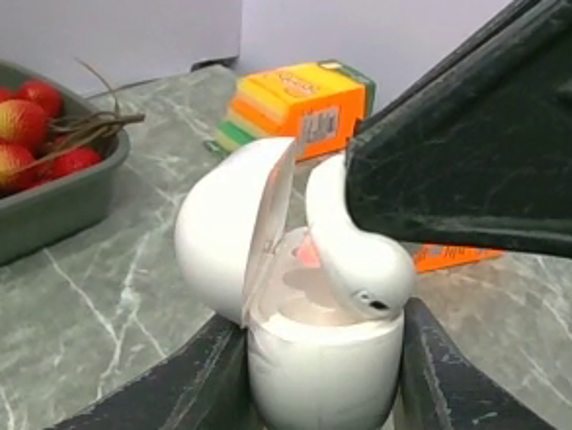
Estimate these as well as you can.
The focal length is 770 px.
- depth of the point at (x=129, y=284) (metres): 0.573
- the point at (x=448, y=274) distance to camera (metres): 0.617
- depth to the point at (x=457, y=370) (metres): 0.101
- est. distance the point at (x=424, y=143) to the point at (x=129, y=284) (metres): 0.487
